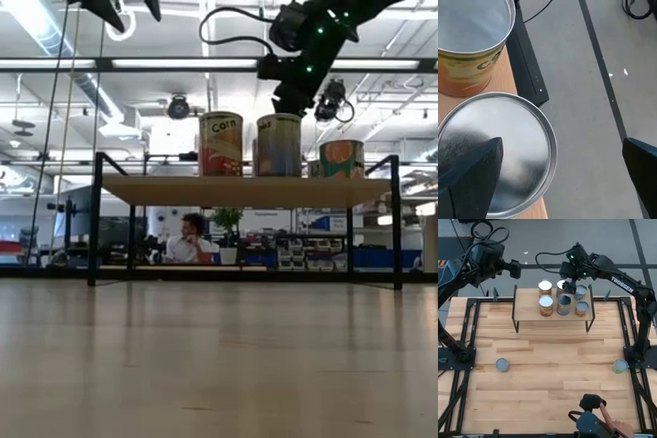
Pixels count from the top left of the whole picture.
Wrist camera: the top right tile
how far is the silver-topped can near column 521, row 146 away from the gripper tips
0.030 m.

